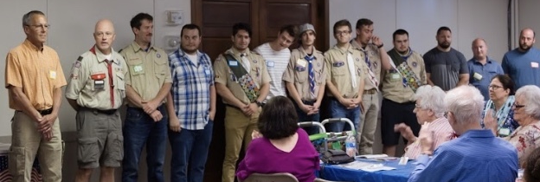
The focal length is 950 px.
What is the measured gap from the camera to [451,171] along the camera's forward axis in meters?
4.57

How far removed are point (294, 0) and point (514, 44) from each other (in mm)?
3457

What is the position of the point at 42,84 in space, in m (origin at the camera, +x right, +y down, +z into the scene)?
(-1.73, -0.05, 7.22)

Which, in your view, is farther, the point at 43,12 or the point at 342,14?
the point at 342,14

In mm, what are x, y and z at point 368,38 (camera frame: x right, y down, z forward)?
(1024, -546, 9900)

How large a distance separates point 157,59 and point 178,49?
30 centimetres

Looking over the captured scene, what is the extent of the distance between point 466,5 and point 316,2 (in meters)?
2.29

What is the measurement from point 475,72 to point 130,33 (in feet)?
13.8

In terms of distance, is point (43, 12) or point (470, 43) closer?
point (43, 12)

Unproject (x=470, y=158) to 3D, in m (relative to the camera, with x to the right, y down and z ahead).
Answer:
(0.95, 0.32, 4.51)

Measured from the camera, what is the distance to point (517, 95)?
249 inches

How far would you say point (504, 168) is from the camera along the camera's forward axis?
4.56m

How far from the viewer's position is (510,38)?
1190 cm

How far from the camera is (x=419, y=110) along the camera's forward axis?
6498 millimetres

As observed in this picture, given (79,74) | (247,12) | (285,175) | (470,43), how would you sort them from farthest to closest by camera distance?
(470,43), (247,12), (79,74), (285,175)

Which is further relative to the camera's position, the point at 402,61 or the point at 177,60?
the point at 402,61

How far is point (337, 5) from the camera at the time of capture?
33.5 feet

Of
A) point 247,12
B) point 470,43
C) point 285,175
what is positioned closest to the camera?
point 285,175

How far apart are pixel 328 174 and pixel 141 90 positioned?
2.53 metres

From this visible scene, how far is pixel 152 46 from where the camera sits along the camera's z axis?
839 cm

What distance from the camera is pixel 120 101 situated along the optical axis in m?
7.92

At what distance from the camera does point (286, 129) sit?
582 centimetres

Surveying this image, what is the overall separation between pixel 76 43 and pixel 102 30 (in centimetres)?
59
